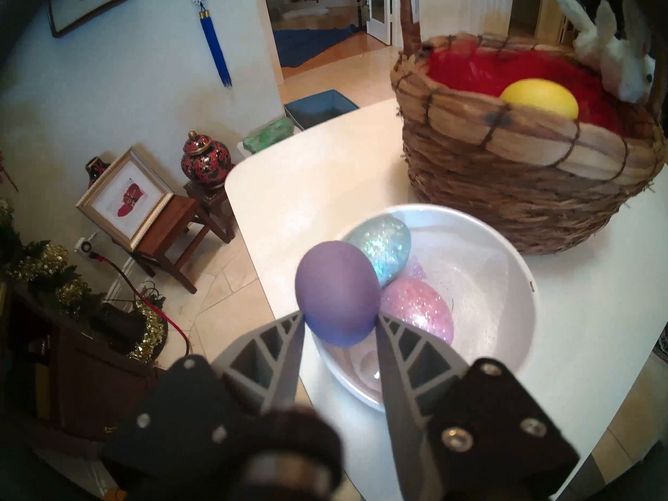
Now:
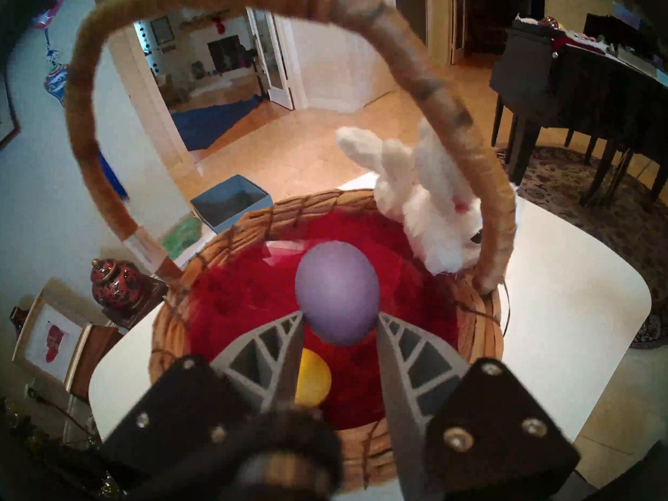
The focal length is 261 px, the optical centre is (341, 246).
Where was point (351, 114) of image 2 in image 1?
hidden
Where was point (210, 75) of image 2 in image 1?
[306, 1]
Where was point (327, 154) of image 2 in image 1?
hidden
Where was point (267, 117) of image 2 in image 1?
[359, 49]
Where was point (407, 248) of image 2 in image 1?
[598, 86]
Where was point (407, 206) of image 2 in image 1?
[609, 46]
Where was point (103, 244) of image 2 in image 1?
[198, 123]
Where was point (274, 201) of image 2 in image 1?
hidden
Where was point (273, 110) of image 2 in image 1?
[368, 43]
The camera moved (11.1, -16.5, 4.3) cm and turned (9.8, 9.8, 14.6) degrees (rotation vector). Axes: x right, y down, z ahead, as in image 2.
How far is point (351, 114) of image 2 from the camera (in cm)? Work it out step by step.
Same point in image 1: hidden, so can't triangulate
Estimated depth ≈ 286.9 cm
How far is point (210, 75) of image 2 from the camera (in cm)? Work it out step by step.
Same point in image 1: (306, 1)
Lens distortion: too large to triangulate
Estimated depth ≈ 436.1 cm
